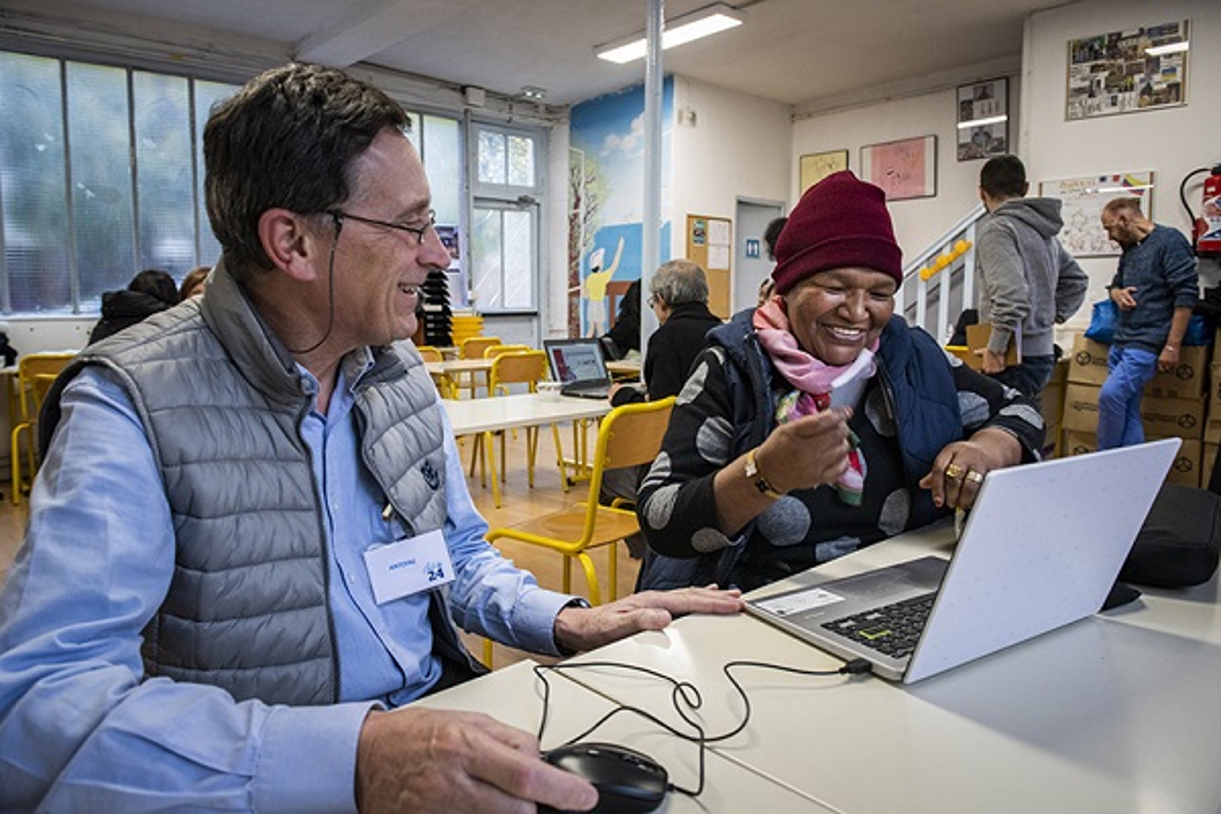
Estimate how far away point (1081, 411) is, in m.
5.055
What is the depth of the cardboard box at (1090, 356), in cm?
500.0
